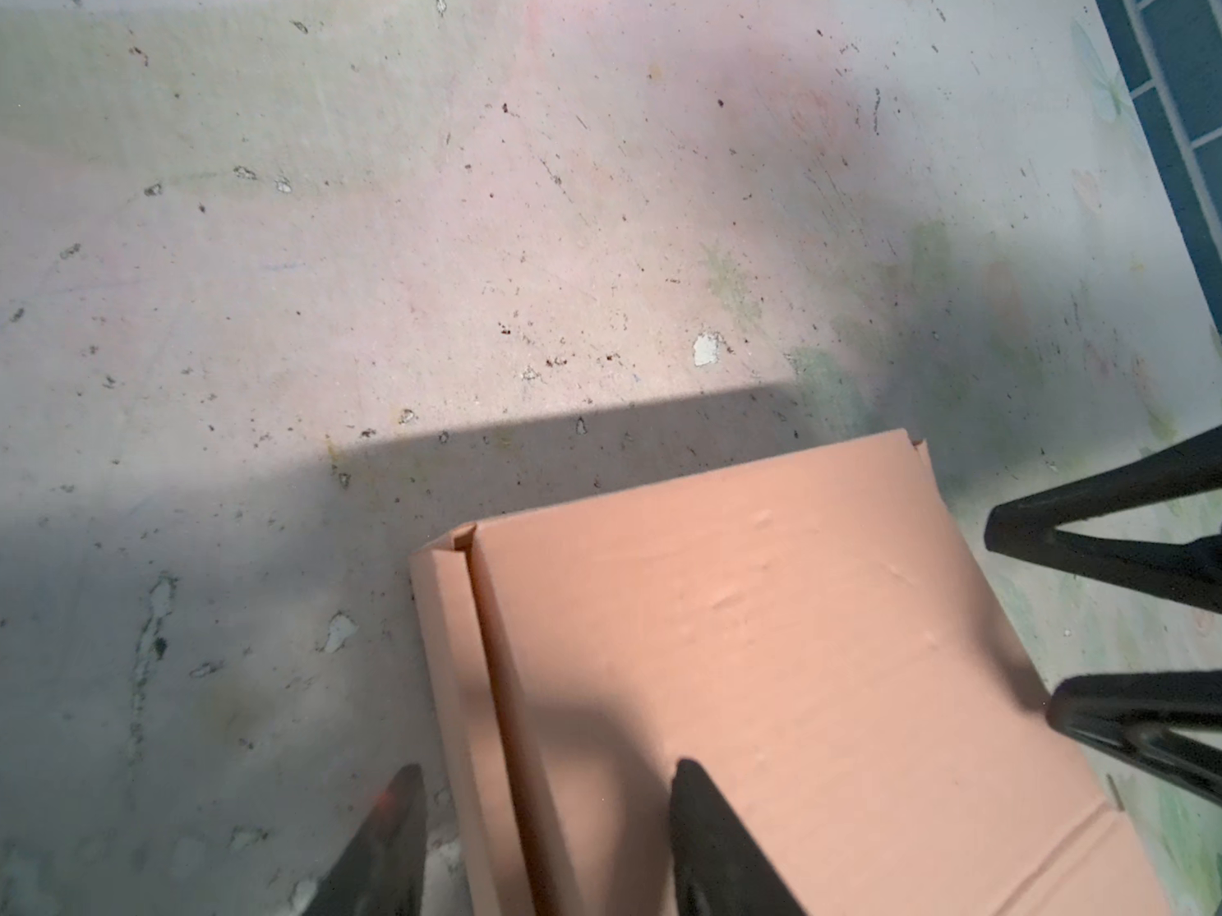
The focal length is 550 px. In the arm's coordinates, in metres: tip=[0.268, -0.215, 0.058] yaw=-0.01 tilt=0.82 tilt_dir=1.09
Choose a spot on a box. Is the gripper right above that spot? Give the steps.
Box: pixel (753, 619)
Where the gripper would land: (538, 790)
Gap right in the picture ≈ 0.053 m
Gap up in the picture ≈ 0.026 m
Picture right, in the arm's axes = (cos(yaw), sin(yaw)) = (cos(-0.01), sin(-0.01)) = (1.000, -0.010)
Picture up, in the arm's axes = (-sin(yaw), cos(yaw)) = (0.010, 1.000)
Move = gap right * picture right + gap up * picture up = 0.053 * (1.000, -0.010) + 0.026 * (0.010, 1.000) = (0.053, 0.025) m
New position = tip + move = (0.268, -0.215) + (0.053, 0.025) = (0.321, -0.190) m
Length of the move = sqrt(0.053^2 + 0.025^2) = 0.059 m
Lined up (within 0.02 m)? 0.059 >= 0.02, so no
